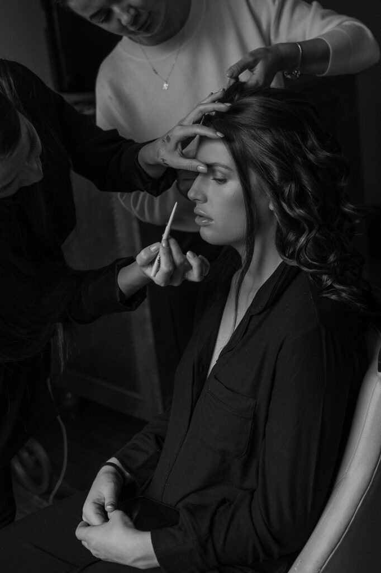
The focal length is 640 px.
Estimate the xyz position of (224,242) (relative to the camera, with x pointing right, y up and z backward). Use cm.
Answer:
(7, 8, -121)

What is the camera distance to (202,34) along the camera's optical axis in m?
1.45

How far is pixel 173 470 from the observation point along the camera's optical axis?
1248 millimetres

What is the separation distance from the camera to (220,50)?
1.45m

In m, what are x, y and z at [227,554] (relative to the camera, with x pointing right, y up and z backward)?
(0.06, -0.44, -1.05)

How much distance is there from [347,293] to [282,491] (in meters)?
0.35

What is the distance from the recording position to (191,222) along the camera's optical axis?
1.58m

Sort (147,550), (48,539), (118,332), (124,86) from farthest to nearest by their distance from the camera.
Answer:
(118,332) → (124,86) → (48,539) → (147,550)

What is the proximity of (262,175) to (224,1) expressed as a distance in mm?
548

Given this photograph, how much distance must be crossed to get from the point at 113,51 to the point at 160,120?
0.23 metres

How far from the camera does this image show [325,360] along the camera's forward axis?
40.1 inches

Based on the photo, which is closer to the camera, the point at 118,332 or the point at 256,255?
the point at 256,255

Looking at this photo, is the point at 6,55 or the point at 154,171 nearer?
the point at 154,171

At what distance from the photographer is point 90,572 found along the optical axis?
1.17 metres

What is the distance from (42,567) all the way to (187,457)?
1.17 feet

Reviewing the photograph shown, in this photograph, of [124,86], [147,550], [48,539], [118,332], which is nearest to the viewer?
[147,550]

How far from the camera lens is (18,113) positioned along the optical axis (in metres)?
1.19

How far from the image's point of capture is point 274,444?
3.40 feet

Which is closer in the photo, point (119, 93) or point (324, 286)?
point (324, 286)

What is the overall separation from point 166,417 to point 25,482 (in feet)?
3.59

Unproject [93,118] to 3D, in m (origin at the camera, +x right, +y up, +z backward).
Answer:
(-0.30, 0.53, -2.00)

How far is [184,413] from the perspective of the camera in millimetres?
1275

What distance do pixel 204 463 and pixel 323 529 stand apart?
0.26 meters
